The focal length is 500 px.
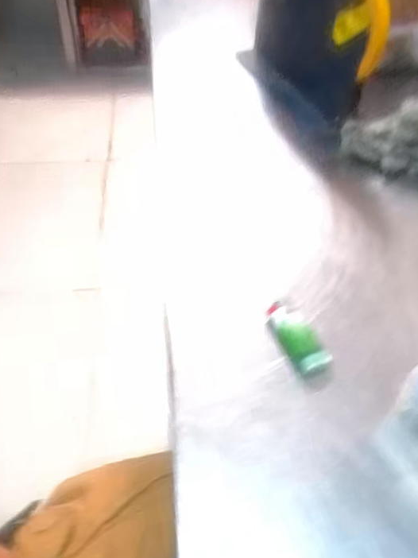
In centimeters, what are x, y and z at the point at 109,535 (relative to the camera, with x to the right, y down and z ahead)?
(-8.7, 22.3, 43.5)

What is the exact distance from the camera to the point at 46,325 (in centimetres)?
178.0

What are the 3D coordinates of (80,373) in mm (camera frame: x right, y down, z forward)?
(-469, 346, 1819)

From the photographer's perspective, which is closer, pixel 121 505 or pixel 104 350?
pixel 121 505

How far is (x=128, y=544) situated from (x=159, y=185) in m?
1.422

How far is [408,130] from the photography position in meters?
0.467

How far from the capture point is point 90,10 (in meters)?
1.476

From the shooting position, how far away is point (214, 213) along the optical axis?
189.6cm

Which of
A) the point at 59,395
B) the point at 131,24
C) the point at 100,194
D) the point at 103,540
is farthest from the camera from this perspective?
the point at 59,395

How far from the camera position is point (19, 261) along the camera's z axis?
1.859 m

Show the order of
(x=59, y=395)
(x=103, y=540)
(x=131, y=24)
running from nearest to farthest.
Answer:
(x=103, y=540) < (x=131, y=24) < (x=59, y=395)

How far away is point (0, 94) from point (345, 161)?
155.2 cm

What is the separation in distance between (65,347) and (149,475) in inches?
55.60

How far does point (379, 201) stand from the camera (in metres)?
0.471

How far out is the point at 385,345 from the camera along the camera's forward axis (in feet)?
1.300

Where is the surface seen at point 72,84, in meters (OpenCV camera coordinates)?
(-0.555, -0.791, 2.025)

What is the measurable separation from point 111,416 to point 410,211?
1.609 meters

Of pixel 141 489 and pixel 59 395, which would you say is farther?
pixel 59 395

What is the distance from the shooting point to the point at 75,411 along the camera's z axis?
1853 millimetres

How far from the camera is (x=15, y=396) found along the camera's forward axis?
182.8 cm

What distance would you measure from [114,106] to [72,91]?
0.479 meters

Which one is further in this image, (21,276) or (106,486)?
(21,276)

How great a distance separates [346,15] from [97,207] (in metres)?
1.325
